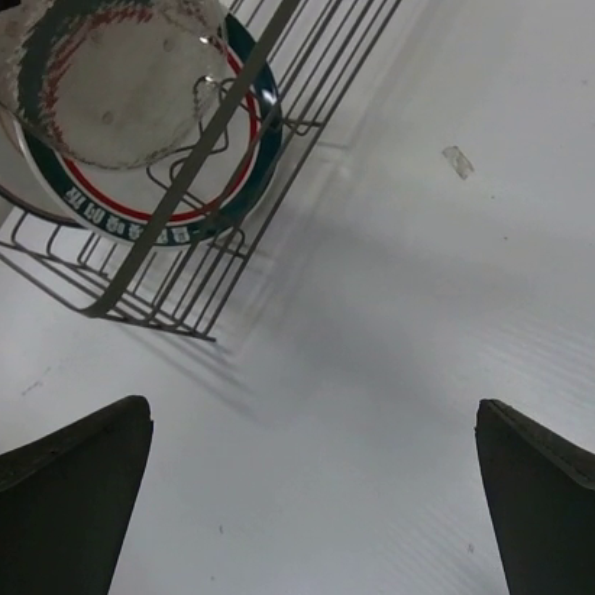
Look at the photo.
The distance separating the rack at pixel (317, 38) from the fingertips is 16 in.
